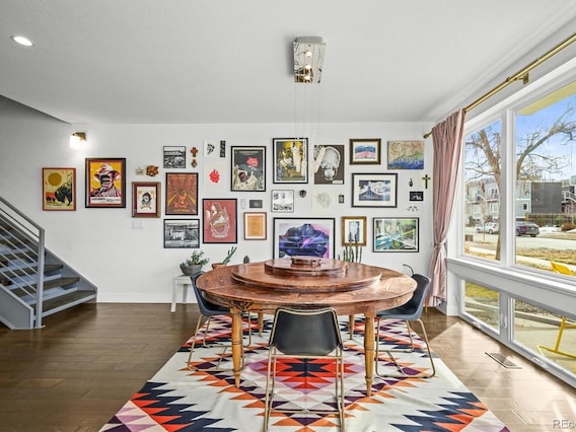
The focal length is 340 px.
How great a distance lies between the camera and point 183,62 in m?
3.06

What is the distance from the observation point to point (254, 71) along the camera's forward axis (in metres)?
3.24

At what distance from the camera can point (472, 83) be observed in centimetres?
350

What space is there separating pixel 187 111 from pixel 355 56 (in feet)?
8.04

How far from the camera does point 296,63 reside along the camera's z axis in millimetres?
2929

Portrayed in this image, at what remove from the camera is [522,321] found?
3113mm

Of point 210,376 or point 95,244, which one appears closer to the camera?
point 210,376

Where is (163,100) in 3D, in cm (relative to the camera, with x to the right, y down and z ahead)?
(-149, -138, 407)

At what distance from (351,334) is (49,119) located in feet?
17.2

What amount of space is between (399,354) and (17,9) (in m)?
4.01

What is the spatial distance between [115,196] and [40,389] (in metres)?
3.05

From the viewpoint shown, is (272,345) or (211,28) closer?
(272,345)

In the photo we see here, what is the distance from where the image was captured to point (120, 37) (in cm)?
264

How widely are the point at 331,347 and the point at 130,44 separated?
277cm

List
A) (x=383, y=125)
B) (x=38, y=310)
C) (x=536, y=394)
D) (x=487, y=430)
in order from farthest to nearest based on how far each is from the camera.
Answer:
1. (x=383, y=125)
2. (x=38, y=310)
3. (x=536, y=394)
4. (x=487, y=430)

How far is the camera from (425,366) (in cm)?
284

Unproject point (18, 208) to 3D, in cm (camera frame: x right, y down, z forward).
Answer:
(-400, -11, 507)

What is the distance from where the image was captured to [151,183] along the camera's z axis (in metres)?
5.00

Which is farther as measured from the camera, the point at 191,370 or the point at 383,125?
the point at 383,125

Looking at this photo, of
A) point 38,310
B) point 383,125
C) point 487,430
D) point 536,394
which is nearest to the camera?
point 487,430

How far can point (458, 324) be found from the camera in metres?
4.02

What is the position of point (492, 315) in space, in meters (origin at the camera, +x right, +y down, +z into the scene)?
(2.24, 1.09, 3.65)

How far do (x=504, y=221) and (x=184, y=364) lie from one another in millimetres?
3387
